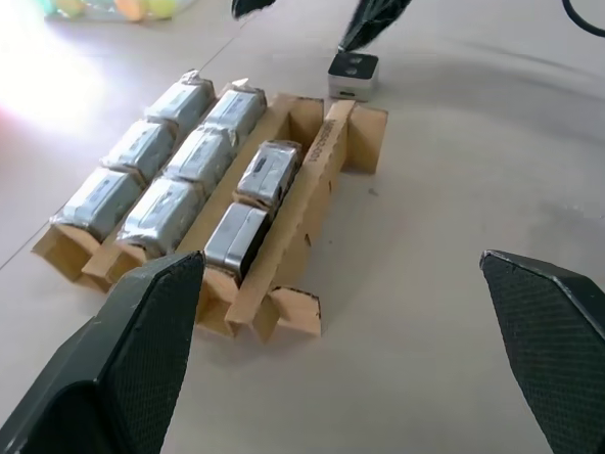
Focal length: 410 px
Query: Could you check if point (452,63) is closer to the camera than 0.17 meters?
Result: no
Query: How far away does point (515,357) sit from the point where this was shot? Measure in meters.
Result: 0.085 meters
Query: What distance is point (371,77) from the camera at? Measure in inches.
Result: 12.5 inches
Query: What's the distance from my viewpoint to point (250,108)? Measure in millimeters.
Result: 277 millimeters
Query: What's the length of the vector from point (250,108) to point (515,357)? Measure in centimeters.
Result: 23.5 centimeters
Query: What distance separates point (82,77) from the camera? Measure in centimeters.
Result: 36.8 centimeters
